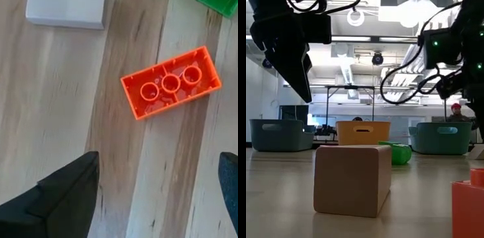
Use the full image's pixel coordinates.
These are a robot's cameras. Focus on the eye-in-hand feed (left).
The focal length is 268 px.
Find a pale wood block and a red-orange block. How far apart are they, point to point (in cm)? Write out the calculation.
Pale wood block: pixel (65, 5), depth ~ 20.2 cm
Red-orange block: pixel (171, 83), depth ~ 19.3 cm
Difference across the image ~ 10.0 cm
Depth difference = 20.2 - 19.3 = 0.9 cm
Total distance = sqrt(difference across the image**2 + depth difference**2) = sqrt(10.0**2 + 0.9**2) = 10.0 cm
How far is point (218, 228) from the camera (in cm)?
19.6
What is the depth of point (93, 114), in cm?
20.9
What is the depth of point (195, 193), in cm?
19.9
